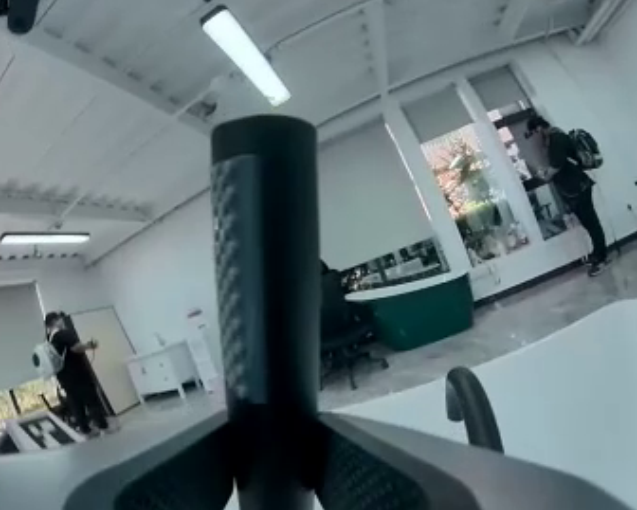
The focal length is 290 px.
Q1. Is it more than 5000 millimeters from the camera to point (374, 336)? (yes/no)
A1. No.

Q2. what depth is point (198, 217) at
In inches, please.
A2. Approximately 147.2 inches.

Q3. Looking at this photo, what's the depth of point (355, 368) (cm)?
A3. Approximately 252.7 centimeters.

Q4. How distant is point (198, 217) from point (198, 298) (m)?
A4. Approximately 1.160 meters.

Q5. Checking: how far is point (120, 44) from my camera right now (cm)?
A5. Approximately 136.3 centimeters.

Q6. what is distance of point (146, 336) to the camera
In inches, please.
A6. Approximately 156.5 inches.

